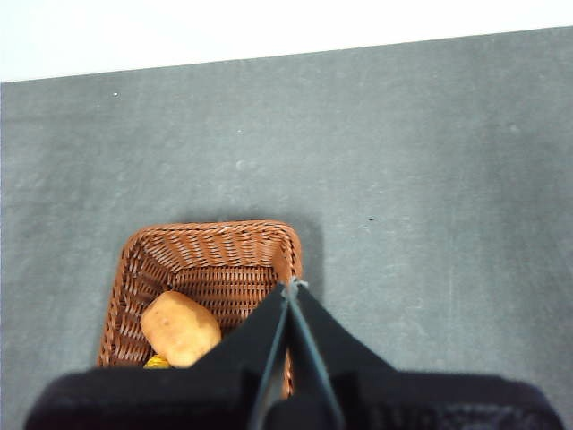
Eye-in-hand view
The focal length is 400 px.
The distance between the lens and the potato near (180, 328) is 38 centimetres.
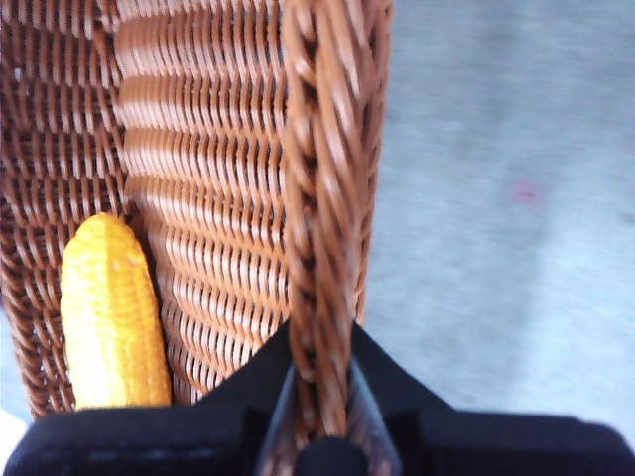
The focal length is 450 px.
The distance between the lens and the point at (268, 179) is 16 centimetres.
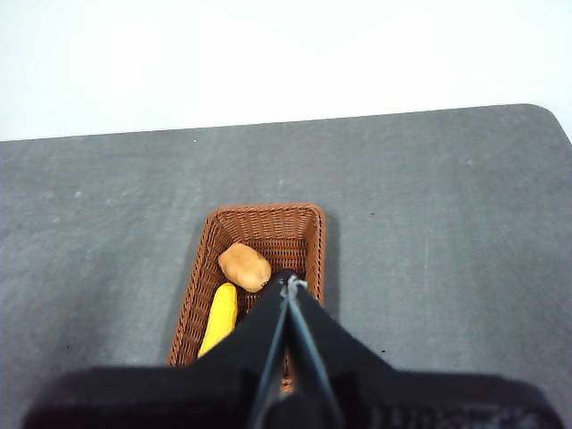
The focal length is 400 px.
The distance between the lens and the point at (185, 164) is 84 centimetres.
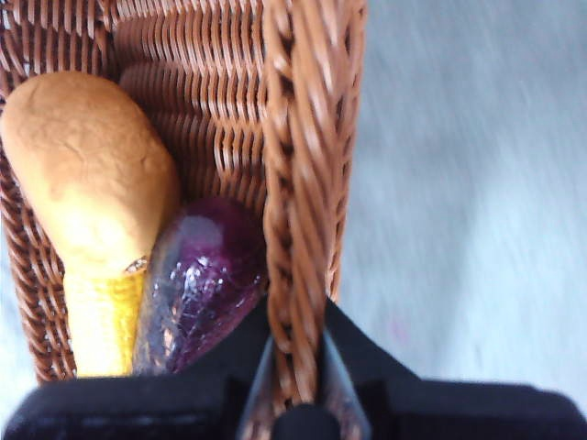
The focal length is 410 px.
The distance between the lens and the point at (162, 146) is 17 centimetres.
